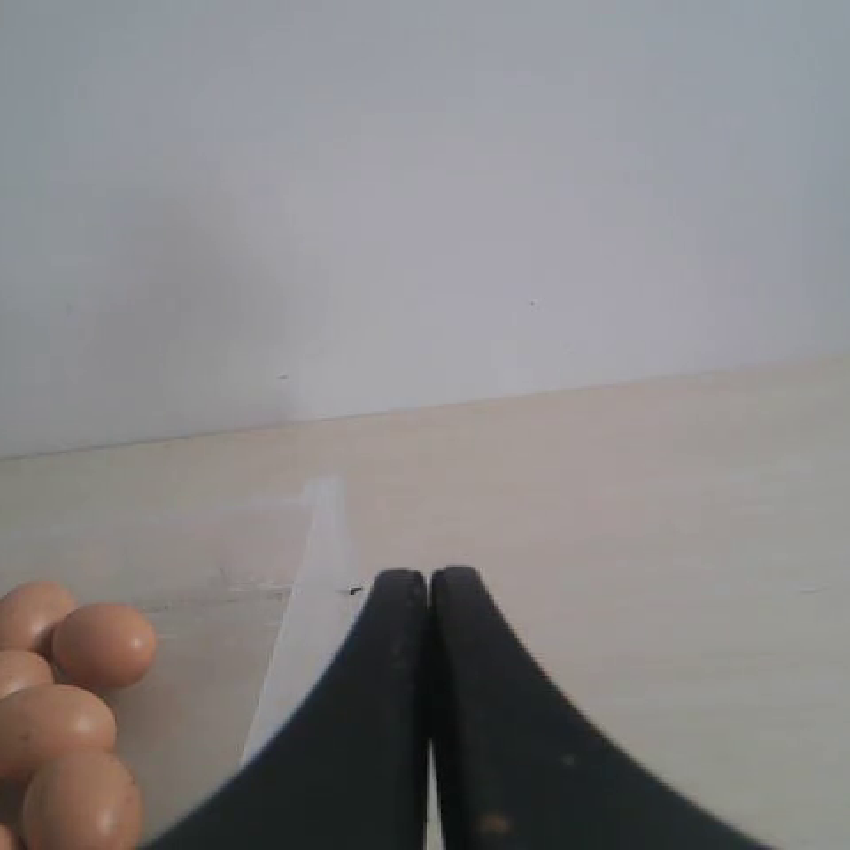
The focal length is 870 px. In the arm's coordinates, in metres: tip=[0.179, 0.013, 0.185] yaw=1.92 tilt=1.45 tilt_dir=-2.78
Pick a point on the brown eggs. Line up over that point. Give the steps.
Brown eggs: at (11, 700)
Spot straight below the gripper: below the picture
Error right in the picture ≈ -0.194 m
Error up in the picture ≈ 0.187 m
Picture right, in the arm's axes = (cos(yaw), sin(yaw)) = (cos(1.92), sin(1.92)) = (-0.342, 0.940)
Picture up, in the arm's axes = (-sin(yaw), cos(yaw)) = (-0.940, -0.342)
Move = error right * picture right + error up * picture up = -0.194 * (-0.342, 0.940) + 0.187 * (-0.940, -0.342) = (-0.109, -0.246) m
Goal = tip + move = (0.179, 0.013) + (-0.109, -0.246) = (0.070, -0.233) m
Distance to move = sqrt((-0.109)^2 + (-0.246)^2) = 0.269 m
Lined up already (within 0.02 m)? 0.269 >= 0.02, so no
